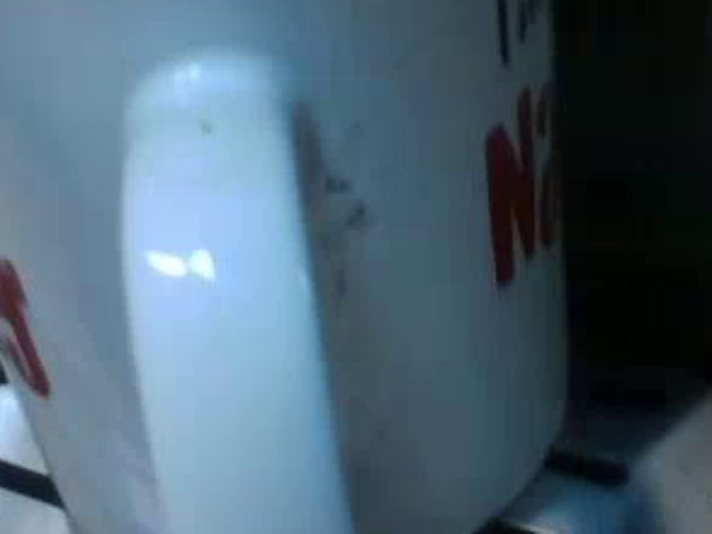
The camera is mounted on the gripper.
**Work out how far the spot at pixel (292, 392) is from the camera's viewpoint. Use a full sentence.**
The spot at pixel (292, 392) appears at a camera distance of 12.4 centimeters.

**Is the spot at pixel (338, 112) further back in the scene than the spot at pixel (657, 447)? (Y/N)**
N

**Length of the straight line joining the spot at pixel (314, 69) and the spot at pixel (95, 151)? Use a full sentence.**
Taking depth into account, the spot at pixel (314, 69) and the spot at pixel (95, 151) are 2.4 centimeters apart.

